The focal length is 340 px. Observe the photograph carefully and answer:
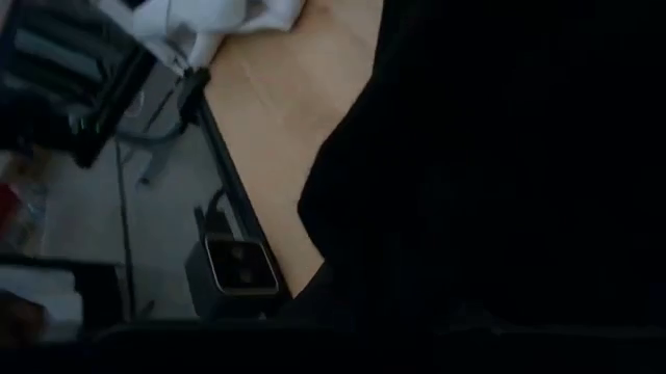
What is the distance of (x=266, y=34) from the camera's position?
12.69 inches

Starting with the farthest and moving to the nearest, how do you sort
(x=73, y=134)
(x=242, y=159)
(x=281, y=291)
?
(x=73, y=134)
(x=242, y=159)
(x=281, y=291)

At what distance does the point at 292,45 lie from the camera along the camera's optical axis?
290mm

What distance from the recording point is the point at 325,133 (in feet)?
0.791

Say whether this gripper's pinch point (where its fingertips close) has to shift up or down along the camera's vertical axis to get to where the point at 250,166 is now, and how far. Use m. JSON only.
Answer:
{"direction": "up", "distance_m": 0.038}

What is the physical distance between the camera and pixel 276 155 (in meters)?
0.272

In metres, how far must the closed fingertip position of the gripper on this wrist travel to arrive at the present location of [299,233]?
0.132

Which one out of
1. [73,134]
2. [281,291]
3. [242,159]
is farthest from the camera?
[73,134]

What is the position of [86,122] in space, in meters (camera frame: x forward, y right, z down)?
(0.551, -0.405, -0.110)

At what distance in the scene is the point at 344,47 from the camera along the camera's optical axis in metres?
0.247

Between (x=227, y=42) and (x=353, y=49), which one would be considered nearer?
(x=353, y=49)

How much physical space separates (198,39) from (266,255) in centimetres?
26.8

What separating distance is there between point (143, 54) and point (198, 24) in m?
0.202

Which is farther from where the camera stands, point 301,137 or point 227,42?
point 227,42

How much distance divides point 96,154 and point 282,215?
1.621 ft

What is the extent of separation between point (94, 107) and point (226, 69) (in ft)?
1.113

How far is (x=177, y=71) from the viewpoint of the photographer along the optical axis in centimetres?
42.6

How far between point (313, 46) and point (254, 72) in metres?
0.079

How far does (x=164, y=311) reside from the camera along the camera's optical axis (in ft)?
6.858

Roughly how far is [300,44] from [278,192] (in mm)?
128

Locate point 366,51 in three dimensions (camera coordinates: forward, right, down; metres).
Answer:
(0.232, 0.024, -0.095)

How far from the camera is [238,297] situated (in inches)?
7.66

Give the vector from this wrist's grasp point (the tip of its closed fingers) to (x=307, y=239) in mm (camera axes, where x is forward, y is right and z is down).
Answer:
(120, -27, 16)

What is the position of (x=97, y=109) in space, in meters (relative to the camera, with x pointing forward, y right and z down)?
(0.554, -0.390, -0.132)

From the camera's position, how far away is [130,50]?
19.64 inches

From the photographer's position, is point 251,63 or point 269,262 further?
point 251,63
